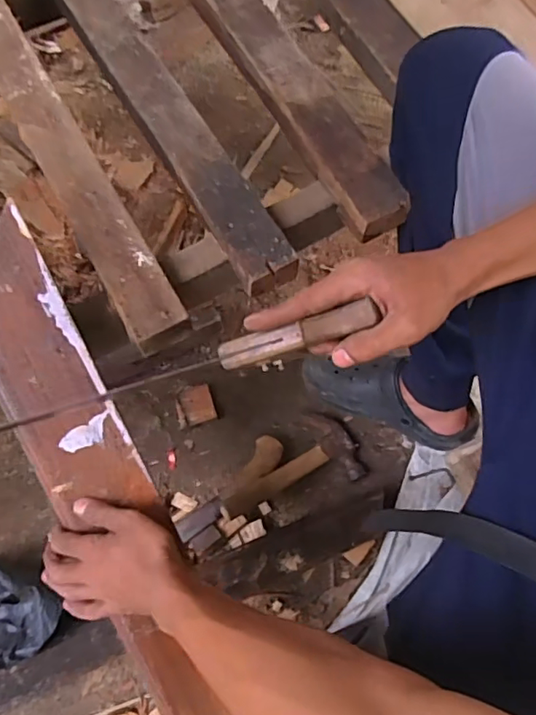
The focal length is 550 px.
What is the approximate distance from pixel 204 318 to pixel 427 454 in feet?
1.33

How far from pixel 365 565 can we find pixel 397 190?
0.50 metres

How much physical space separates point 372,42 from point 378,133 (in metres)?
0.38

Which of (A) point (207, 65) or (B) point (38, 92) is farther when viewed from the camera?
(A) point (207, 65)

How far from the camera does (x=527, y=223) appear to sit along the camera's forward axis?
0.39 metres

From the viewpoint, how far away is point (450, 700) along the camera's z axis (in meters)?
0.24

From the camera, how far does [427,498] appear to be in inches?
30.28

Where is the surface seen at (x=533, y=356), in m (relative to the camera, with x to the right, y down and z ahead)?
(0.218, 0.001, 0.429)

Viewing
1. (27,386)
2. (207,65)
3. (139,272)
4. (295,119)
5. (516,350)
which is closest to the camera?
(516,350)

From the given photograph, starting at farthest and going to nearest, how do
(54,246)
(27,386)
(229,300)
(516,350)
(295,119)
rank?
(54,246), (229,300), (295,119), (27,386), (516,350)

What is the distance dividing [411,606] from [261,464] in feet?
1.31

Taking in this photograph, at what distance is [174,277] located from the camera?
599 millimetres

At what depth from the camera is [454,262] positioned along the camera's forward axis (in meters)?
0.39

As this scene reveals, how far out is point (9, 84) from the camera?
65.6 cm

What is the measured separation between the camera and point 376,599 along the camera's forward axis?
71.9 cm

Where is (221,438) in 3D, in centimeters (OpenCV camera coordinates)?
(-6.7, 12.8, 84.1)

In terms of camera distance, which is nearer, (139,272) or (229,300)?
(139,272)

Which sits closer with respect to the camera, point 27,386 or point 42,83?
point 27,386

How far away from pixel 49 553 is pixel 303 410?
0.42 meters

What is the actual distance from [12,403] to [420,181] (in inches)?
17.43

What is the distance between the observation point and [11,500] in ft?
2.65

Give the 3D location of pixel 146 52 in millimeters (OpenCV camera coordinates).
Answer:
(-137, -351, 678)

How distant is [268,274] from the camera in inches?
22.37
